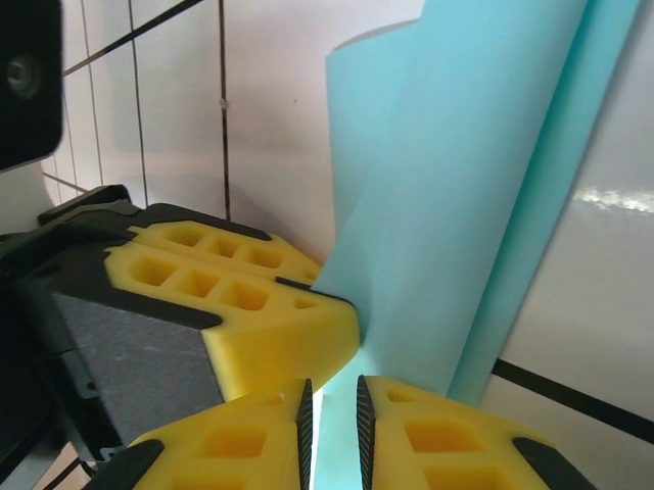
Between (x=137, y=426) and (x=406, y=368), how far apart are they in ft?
0.221

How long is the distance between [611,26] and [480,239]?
1.61 inches

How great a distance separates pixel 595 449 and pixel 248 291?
7.9 cm

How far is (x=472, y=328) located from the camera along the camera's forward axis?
0.289 ft

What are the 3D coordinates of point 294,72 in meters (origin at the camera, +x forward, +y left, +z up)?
(0.121, 0.010, 0.053)

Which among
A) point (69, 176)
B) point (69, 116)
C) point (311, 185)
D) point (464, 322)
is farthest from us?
point (69, 176)

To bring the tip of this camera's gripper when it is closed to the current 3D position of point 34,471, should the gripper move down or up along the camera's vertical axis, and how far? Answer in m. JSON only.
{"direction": "down", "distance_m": 0.026}

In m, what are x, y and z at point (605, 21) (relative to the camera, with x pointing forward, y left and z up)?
(0.062, -0.043, 0.035)

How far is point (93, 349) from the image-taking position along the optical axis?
87 mm

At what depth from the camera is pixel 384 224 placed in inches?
3.97

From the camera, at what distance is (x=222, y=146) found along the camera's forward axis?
0.524 feet

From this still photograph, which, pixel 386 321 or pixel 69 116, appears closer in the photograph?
pixel 386 321

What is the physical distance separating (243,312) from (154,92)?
16.2cm

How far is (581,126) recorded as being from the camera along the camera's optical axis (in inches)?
2.64

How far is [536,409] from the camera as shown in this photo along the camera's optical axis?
8.1 centimetres

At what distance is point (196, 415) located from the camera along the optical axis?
0.071 meters

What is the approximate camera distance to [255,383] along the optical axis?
89mm

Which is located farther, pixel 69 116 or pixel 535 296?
pixel 69 116

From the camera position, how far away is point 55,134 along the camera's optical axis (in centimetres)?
11.1

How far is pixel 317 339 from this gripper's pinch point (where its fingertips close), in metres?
0.014

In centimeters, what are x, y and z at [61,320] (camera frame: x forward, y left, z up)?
(8.7, 5.8, -1.5)

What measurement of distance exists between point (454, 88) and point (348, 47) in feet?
0.114

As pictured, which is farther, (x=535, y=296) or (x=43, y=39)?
(x=43, y=39)

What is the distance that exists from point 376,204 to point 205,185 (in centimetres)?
10.0

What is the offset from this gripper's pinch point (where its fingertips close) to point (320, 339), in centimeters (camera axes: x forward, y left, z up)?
(0.5, 0.4, 1.3)

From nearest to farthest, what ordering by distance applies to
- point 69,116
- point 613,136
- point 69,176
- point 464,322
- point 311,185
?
point 613,136
point 464,322
point 311,185
point 69,116
point 69,176

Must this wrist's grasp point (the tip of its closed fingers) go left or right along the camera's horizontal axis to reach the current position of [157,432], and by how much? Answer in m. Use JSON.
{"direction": "left", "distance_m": 0.030}
